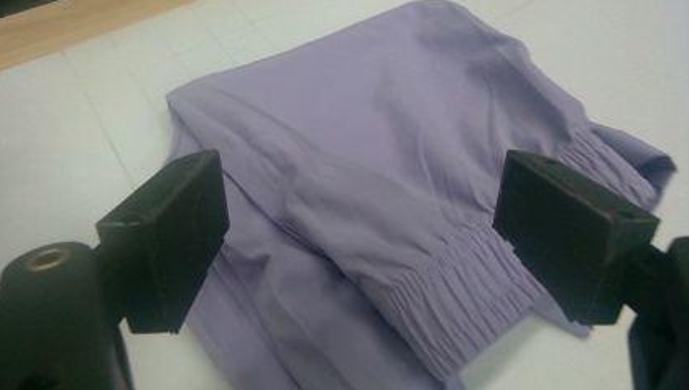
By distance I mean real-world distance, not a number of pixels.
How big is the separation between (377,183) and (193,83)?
123mm

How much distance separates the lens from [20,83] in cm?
22.8

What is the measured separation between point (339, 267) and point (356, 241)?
0.040 feet

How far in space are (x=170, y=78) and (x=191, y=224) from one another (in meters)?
0.190

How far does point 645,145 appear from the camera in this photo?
163 mm

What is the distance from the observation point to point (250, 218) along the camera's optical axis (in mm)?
158

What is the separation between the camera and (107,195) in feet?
0.614

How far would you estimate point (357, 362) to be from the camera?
0.441ft

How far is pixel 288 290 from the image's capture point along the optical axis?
138 mm

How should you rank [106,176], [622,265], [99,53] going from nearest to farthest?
[622,265] < [106,176] < [99,53]

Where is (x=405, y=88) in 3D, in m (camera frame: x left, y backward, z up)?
(-0.037, -0.214, 0.064)

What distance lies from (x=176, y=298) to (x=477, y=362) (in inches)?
5.06

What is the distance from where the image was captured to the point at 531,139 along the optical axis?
170 millimetres

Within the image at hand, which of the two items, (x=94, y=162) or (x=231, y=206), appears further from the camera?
(x=94, y=162)

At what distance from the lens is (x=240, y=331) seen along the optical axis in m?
0.152

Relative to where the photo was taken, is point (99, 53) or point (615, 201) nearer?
point (615, 201)

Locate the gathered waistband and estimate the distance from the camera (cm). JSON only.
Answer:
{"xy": [454, 275], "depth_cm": 13.7}

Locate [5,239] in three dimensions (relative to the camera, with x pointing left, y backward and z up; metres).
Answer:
(0.165, -0.173, -0.022)
